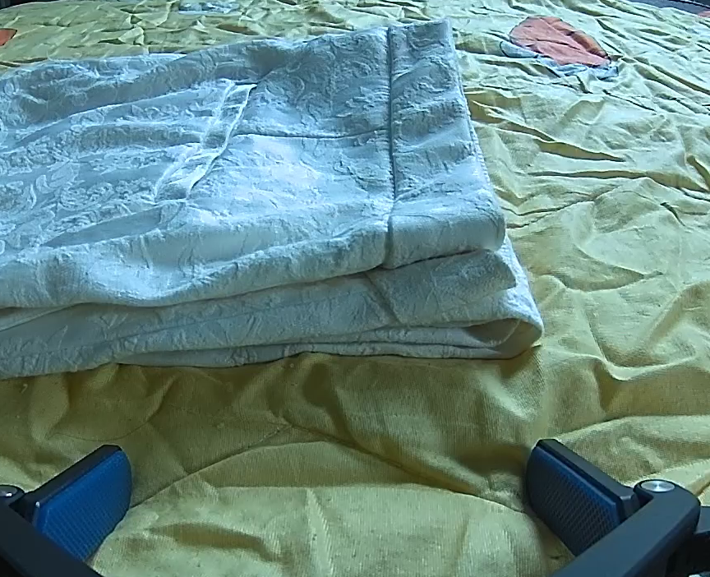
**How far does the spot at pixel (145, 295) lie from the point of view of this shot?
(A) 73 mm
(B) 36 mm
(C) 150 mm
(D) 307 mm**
C

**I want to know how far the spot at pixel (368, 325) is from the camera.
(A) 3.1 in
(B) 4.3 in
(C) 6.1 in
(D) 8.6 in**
C

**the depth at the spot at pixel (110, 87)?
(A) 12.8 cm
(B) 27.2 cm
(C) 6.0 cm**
B

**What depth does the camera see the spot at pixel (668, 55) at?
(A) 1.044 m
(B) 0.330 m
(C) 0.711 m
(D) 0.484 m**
D

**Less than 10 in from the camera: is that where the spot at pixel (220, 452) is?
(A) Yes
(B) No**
A

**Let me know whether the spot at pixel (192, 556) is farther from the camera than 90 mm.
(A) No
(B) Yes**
B

